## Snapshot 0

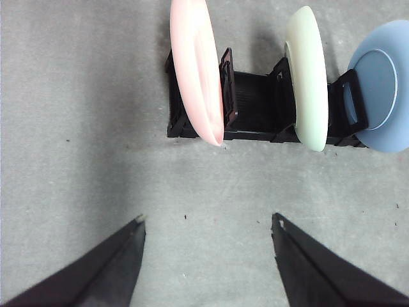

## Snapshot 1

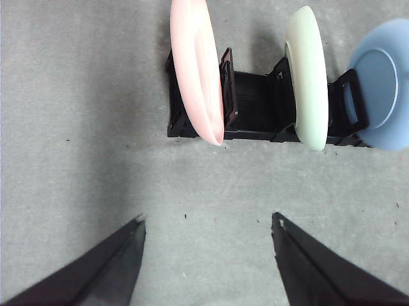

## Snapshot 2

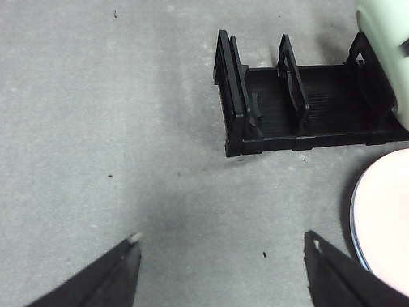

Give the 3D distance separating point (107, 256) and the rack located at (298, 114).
My estimate is 31.6 centimetres.
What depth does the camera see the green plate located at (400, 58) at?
Looks like 31.4 centimetres.
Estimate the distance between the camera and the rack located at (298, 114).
Maybe 38.6 centimetres.
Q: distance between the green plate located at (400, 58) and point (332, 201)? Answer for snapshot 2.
Just about 16.0 centimetres.
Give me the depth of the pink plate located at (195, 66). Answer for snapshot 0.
Around 28.0 centimetres.
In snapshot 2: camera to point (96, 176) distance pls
About 39.3 centimetres.
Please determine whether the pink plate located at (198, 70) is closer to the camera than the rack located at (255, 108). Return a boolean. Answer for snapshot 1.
true
